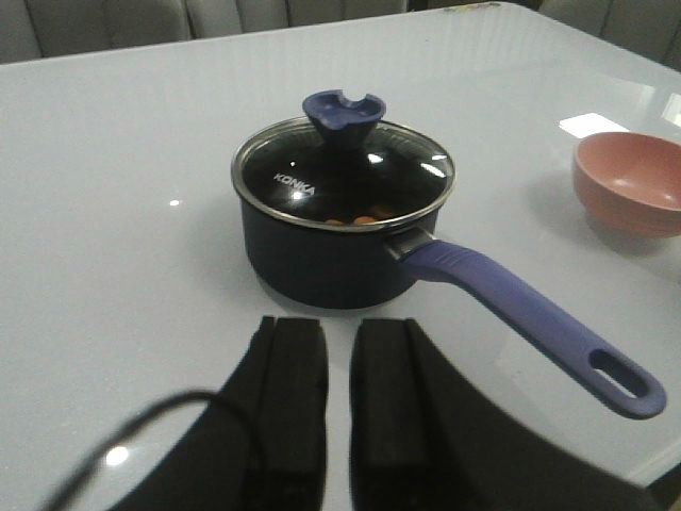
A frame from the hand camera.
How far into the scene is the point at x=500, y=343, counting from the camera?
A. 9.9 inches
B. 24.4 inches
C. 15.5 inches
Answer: C. 15.5 inches
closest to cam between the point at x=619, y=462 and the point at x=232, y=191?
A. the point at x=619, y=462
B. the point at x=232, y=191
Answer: A. the point at x=619, y=462
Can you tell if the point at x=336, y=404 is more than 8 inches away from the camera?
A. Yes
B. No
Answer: A. Yes
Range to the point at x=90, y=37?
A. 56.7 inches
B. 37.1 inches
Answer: B. 37.1 inches
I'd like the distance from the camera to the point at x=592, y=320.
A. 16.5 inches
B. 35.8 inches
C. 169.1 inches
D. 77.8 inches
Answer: A. 16.5 inches
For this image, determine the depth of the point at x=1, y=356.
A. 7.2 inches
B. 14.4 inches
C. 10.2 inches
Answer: B. 14.4 inches
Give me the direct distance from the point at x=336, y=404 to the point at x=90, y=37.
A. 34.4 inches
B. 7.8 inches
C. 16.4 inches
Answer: A. 34.4 inches
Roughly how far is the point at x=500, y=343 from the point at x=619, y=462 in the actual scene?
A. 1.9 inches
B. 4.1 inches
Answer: B. 4.1 inches
